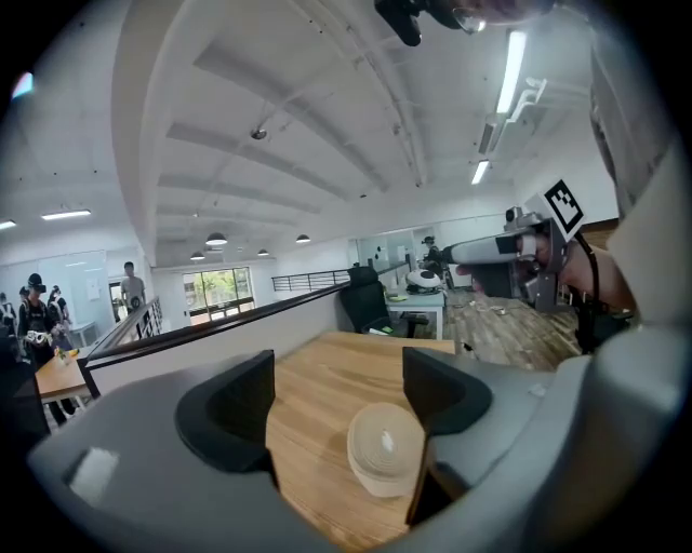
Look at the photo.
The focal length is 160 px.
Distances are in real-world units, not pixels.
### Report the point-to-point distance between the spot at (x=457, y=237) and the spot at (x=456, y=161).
2.27 m.

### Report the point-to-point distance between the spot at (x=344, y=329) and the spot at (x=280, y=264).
6.67 m.

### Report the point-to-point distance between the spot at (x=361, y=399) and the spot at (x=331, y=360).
0.30 m.

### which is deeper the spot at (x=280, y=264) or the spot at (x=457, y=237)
The spot at (x=280, y=264).

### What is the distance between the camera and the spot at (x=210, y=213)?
4.29 m.

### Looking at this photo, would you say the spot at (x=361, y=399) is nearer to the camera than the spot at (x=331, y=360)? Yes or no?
Yes.

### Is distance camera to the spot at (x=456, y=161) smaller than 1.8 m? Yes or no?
No.

